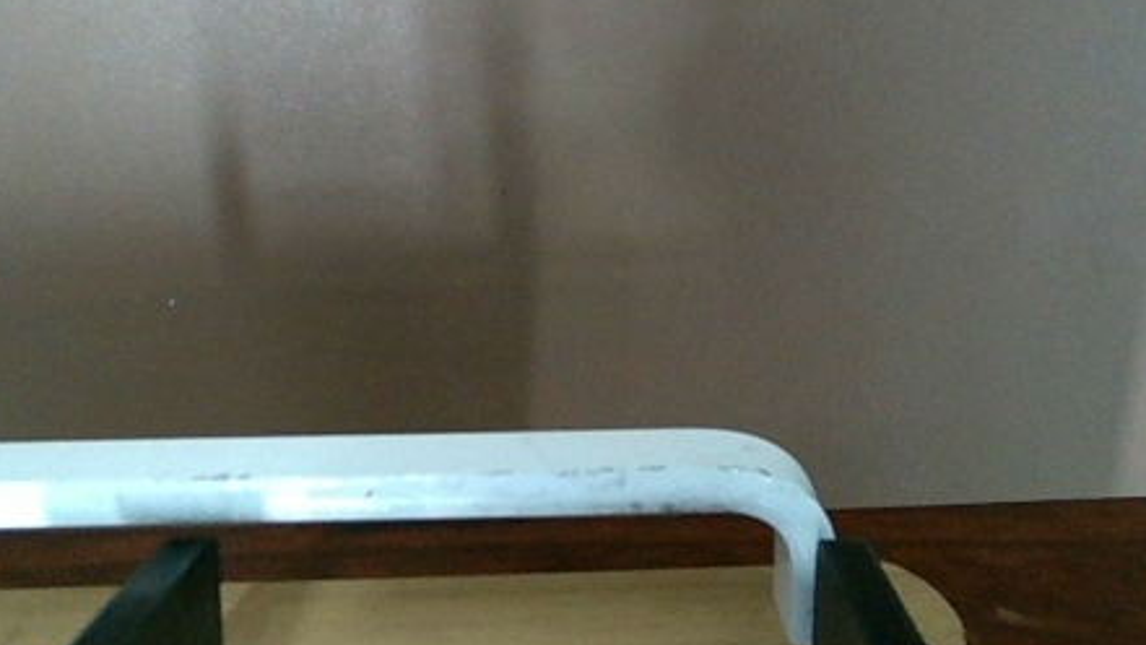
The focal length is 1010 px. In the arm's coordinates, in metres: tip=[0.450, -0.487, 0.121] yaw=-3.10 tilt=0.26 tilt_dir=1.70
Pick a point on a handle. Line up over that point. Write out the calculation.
Handle: at (287, 482)
Going straight down, the gripper lands at: (531, 254)
Gap right in the picture ≈ -0.031 m
Gap up in the picture ≈ 0.027 m (measured in the arm's xy plane; from this camera angle, the point appears below the landing spot)
Picture right, in the arm's axes = (cos(yaw), sin(yaw)) = (cos(-3.10), sin(-3.10)) = (-0.999, -0.042)
Picture up, in the arm's axes = (-sin(yaw), cos(yaw)) = (0.042, -0.999)
Move = gap right * picture right + gap up * picture up = -0.031 * (-0.999, -0.042) + 0.027 * (0.042, -0.999) = (0.032, -0.026) m
Target = tip + move = (0.450, -0.487) + (0.032, -0.026) = (0.482, -0.513) m
Distance to move = sqrt(0.032^2 + (-0.026)^2) = 0.041 m
Lined up to begin with (within 0.02 m)? 0.041 >= 0.02, so no
